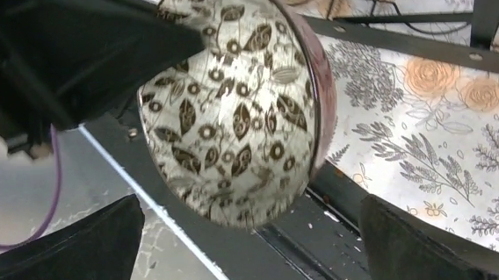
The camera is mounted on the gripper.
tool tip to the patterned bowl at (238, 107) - 8.7 centimetres.
